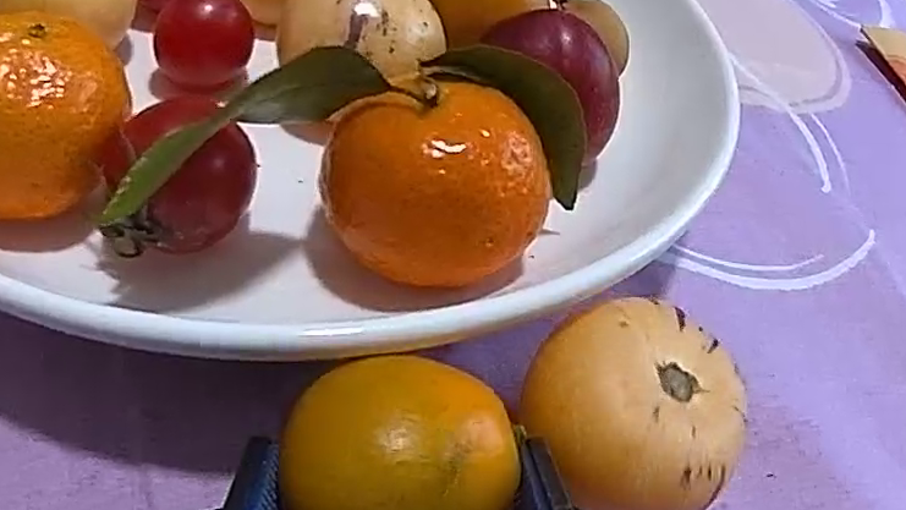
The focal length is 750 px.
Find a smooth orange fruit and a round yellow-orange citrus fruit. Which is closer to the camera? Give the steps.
Smooth orange fruit: at (26, 93), depth ~ 13.3 cm
Round yellow-orange citrus fruit: at (399, 451), depth ~ 10.6 cm
Comparison: 10.6 < 13.3
Closer to the camera: round yellow-orange citrus fruit
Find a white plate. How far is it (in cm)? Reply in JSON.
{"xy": [276, 291], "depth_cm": 15.5}
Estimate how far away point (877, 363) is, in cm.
17.9
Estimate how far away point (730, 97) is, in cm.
18.3
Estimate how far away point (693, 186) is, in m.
0.154
